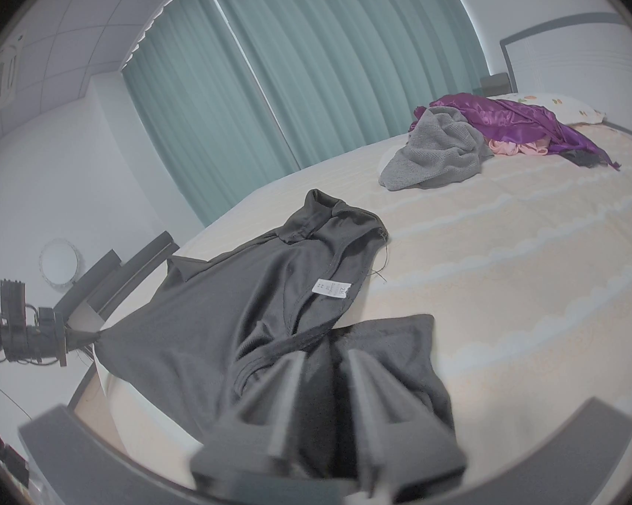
Give me the direct distance from the surface at (262, 183) to the surface at (329, 139). In centimeters, please. No need to be exact.
77 centimetres
For this photo, is the surface at (436, 290) or the surface at (476, 394) closer to the camera?
The surface at (476, 394)
Please report the distance between the lens and the surface at (262, 183). In centimeters, please. No need to be exact.
179 centimetres
Checking: how far is the surface at (329, 139) from my camera right now (centimeters)? No need to be exact.
139 centimetres
How much distance separates the camera from the surface at (276, 299) (centimeters)? No need to be exact.
21 centimetres
how far the surface at (214, 352) from the surface at (436, 290)
In centimeters, please. No need to be exact.
21 centimetres
I'm trying to tell which is farther from the camera, the surface at (167, 180) or the surface at (214, 352).
The surface at (167, 180)
Next, the distance between the surface at (476, 394) and the surface at (276, 299). In centimeters, please. No need to be exact.
19 centimetres
